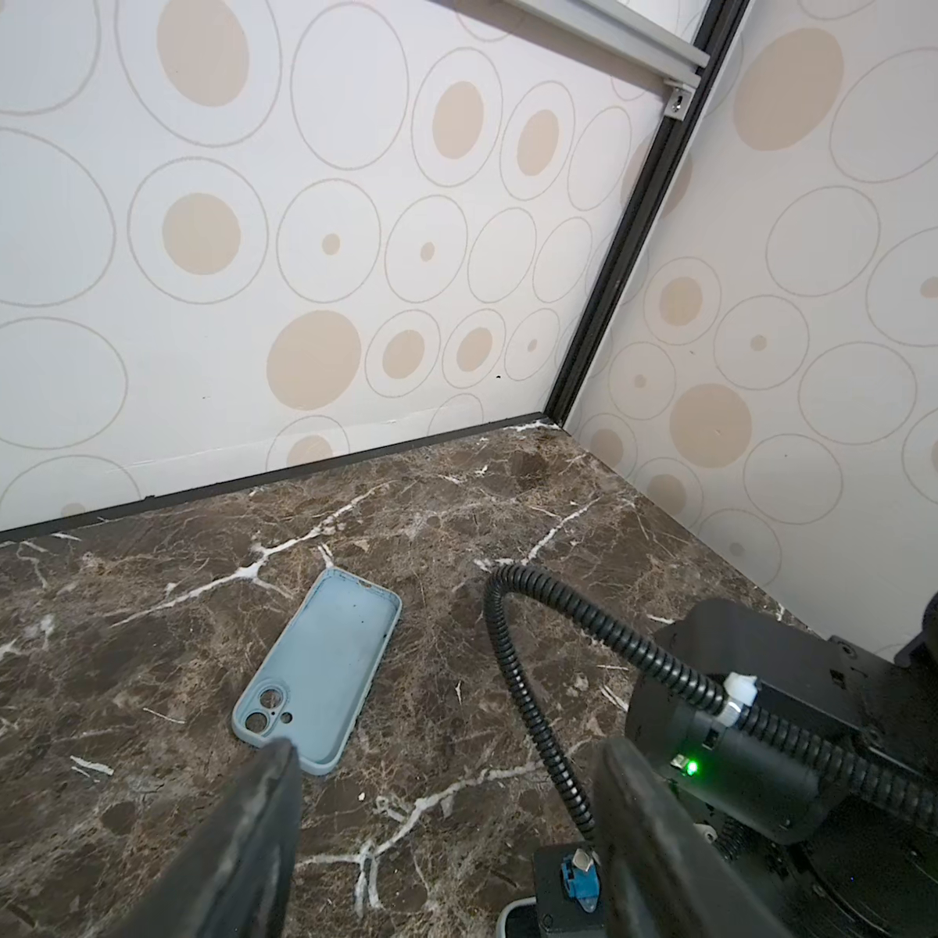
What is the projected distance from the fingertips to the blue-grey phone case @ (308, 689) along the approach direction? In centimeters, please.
20.6 cm
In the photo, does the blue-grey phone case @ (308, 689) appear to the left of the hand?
Yep
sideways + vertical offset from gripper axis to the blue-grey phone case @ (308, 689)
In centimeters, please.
Left: 9.2 cm and down: 20.8 cm
